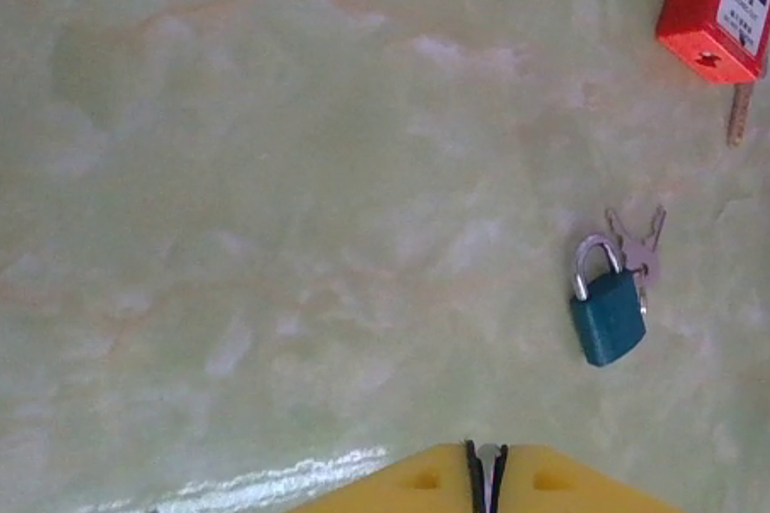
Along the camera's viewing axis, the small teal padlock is 8.5 inches out.
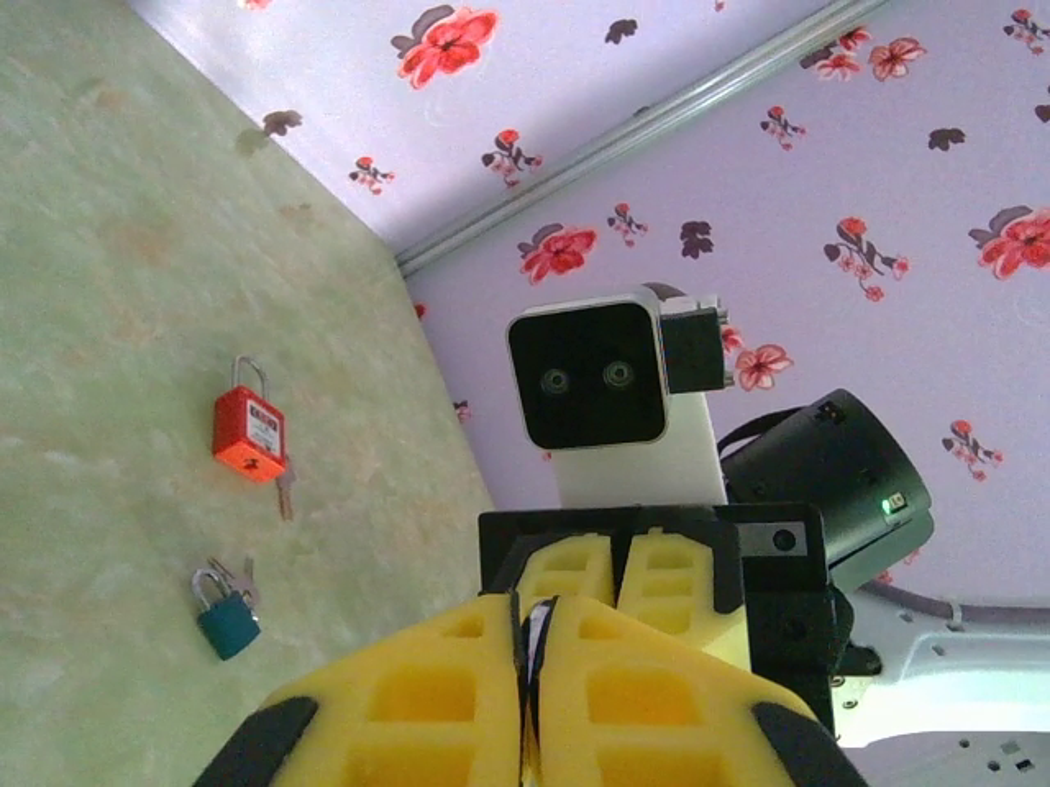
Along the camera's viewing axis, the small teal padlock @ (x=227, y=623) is 11.7 inches out.
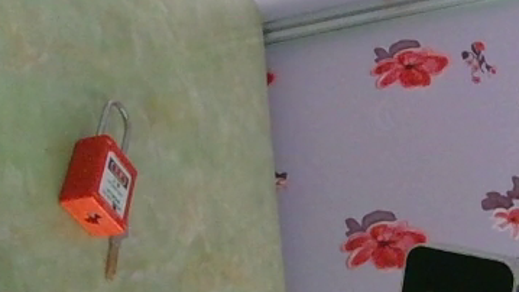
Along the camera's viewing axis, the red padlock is 12.2 inches out.
